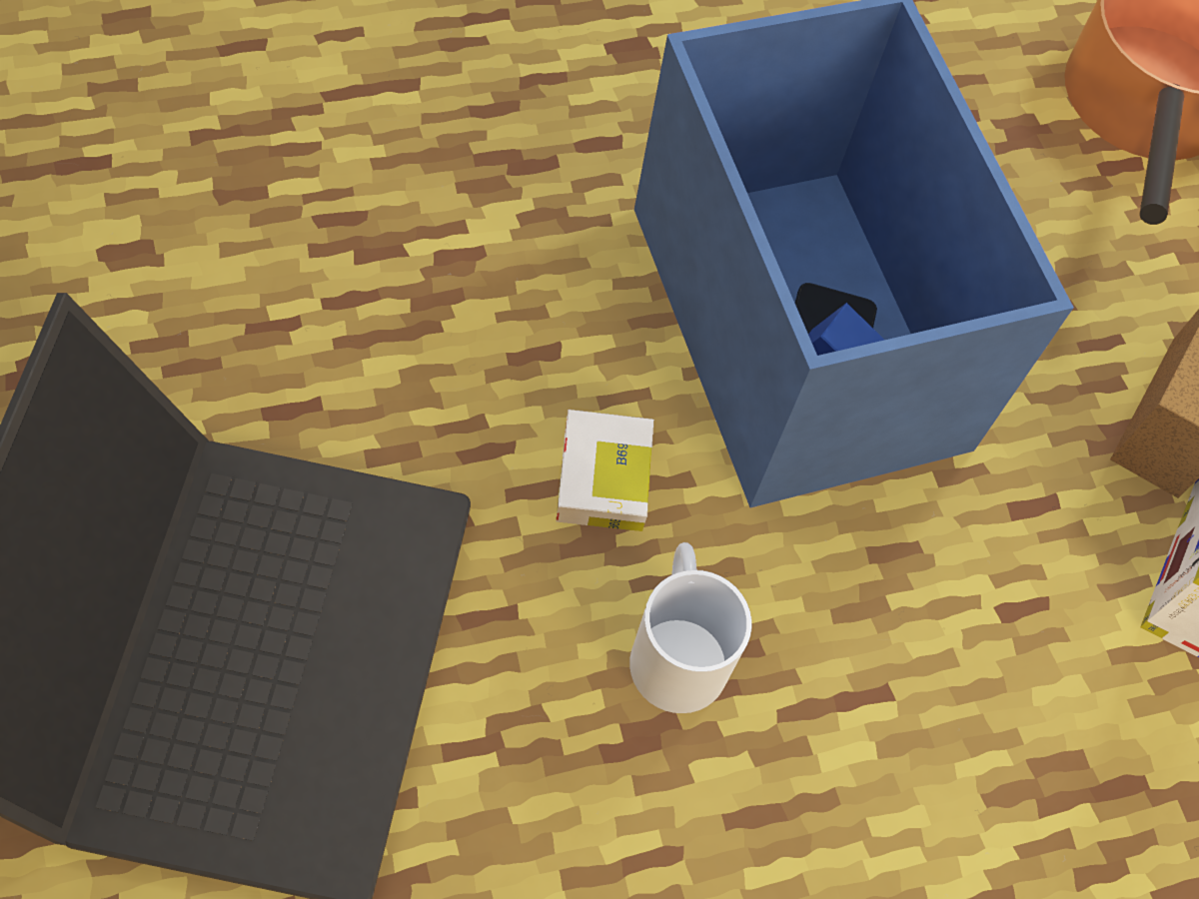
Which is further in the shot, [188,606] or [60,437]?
[188,606]

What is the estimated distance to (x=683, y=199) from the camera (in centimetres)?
117.1

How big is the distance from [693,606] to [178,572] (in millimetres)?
384

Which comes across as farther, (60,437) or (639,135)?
(639,135)

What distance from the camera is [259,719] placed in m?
1.06

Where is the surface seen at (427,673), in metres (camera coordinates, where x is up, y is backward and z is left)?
(-0.164, -1.091, 0.126)

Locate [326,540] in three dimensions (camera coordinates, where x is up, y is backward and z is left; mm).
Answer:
(-69, -1130, 207)

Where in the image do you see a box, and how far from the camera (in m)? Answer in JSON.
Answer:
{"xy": [605, 470], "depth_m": 1.160}

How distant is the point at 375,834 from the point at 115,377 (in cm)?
36.9

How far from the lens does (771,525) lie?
1184 millimetres

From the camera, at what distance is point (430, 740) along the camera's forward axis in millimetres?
1079

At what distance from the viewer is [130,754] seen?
41.02 inches

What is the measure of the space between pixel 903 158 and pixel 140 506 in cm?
65.9

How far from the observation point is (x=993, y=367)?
1.09m

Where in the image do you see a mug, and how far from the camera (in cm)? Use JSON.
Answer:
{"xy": [689, 635], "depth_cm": 113.1}

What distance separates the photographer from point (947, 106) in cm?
112.6

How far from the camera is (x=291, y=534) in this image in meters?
1.13

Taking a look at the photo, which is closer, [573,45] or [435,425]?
[435,425]

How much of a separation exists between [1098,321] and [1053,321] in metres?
0.28
